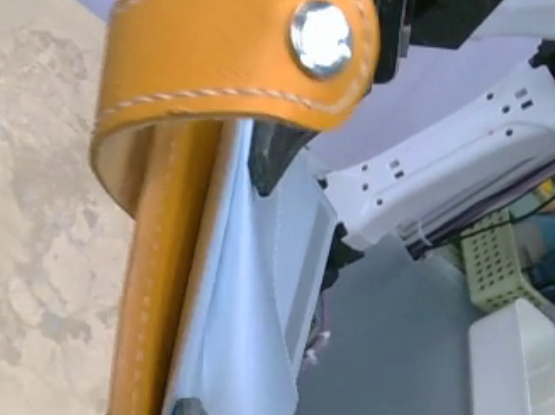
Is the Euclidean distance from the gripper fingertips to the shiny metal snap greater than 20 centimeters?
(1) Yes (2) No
(2)
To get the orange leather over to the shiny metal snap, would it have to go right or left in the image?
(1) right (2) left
(1)
